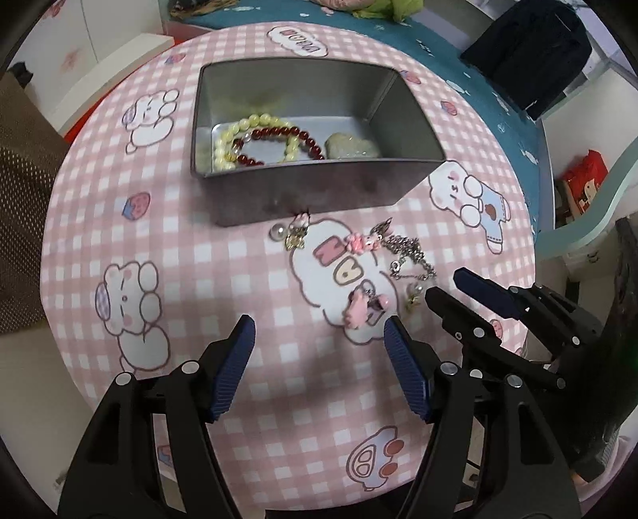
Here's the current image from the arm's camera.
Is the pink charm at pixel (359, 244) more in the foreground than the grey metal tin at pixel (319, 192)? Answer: no
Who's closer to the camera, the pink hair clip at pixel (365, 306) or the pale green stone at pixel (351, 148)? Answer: the pink hair clip
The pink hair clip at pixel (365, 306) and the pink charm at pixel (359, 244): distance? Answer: 4.4 cm
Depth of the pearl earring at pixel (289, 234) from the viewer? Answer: 16.5 cm
